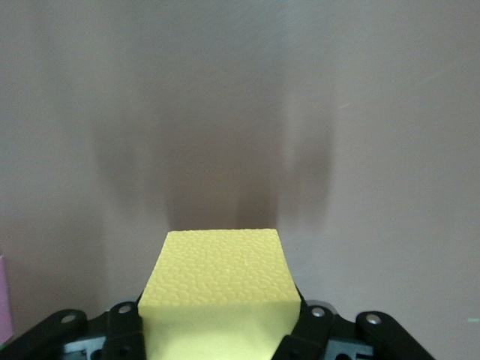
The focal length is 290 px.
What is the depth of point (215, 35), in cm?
16.5
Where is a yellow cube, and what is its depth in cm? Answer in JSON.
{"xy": [217, 285], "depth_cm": 11.5}
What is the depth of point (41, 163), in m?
0.186
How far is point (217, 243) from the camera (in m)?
0.147
